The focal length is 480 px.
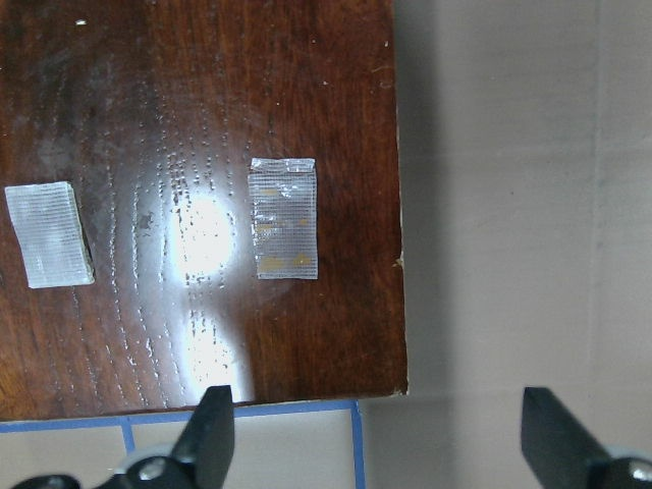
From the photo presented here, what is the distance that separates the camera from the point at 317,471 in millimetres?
478

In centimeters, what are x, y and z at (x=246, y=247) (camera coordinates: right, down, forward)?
(-4.4, 0.2, 23.6)

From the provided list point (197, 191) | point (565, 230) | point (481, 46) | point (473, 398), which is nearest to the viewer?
point (197, 191)

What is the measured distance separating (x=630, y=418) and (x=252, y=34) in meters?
0.503

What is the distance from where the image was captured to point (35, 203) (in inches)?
9.04

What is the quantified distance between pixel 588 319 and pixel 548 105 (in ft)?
0.662

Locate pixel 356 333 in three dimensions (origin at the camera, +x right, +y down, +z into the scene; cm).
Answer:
(1.1, 4.6, 24.5)

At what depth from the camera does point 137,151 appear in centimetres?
22.7

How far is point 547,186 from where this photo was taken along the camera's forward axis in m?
0.418

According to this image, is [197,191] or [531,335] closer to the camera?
[197,191]

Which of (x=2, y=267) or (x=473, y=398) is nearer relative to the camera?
(x=2, y=267)

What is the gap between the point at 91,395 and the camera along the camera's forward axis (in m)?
0.254

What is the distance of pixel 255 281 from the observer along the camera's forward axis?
24.0cm

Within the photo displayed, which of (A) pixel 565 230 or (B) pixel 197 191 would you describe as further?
(A) pixel 565 230

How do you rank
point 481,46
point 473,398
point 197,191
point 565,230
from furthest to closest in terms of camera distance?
point 473,398 → point 565,230 → point 481,46 → point 197,191

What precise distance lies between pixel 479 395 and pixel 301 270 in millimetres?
308

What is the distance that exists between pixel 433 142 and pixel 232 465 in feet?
1.207

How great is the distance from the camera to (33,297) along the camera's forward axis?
0.241 m

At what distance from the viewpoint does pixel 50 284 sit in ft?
0.784

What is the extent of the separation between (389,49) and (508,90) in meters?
0.221

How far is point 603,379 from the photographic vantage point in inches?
18.26

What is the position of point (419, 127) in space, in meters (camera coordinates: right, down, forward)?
(0.072, -0.099, 0.407)

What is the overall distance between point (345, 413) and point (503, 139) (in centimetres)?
29.2
